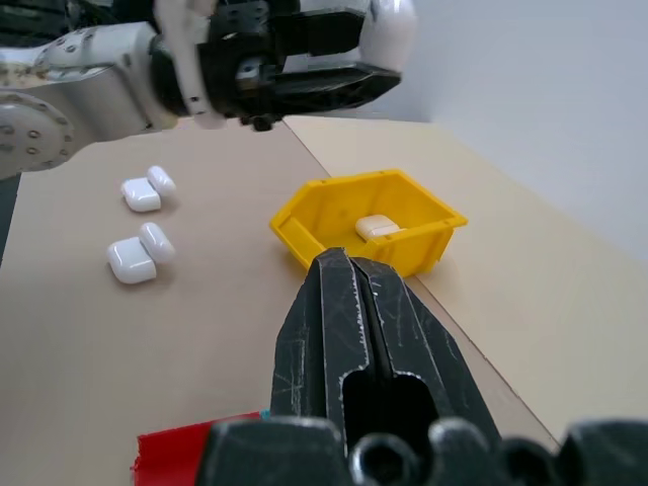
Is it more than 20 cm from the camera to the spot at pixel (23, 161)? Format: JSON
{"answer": true}
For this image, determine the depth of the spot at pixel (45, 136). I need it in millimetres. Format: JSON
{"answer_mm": 233}
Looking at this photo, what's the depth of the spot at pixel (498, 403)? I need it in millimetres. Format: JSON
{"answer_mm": 329}
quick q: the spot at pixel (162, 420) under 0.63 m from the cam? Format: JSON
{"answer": true}
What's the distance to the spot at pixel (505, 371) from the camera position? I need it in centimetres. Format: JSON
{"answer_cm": 35.9}
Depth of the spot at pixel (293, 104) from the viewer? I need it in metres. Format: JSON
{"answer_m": 0.219}
